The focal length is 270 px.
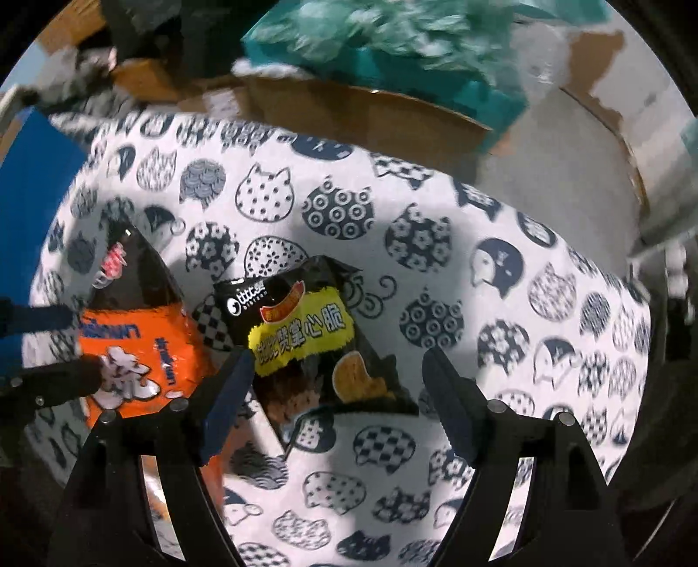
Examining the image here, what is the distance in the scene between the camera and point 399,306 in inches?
6.05

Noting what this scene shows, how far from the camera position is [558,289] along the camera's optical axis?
0.137 m

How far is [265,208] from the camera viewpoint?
6.17 inches

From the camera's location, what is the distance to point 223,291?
15.2cm

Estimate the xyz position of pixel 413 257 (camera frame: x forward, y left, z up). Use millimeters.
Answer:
(150, -43, 14)

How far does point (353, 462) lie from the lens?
0.142 metres

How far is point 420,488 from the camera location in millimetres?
136

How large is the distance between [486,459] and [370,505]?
135mm

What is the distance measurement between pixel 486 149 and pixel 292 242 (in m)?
0.324

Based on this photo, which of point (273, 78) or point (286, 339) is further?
point (273, 78)

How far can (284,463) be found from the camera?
5.60 inches

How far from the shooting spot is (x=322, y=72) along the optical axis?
0.241m

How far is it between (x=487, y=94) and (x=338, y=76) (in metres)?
0.170

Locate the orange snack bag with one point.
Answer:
(144, 349)

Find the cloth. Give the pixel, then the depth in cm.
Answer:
(458, 261), 14.8 cm

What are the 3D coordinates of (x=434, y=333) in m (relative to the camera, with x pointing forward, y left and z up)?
(0.150, -0.057, -0.030)

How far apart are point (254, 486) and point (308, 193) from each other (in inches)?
7.70

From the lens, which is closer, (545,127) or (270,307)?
(270,307)

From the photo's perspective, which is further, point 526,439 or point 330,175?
point 330,175
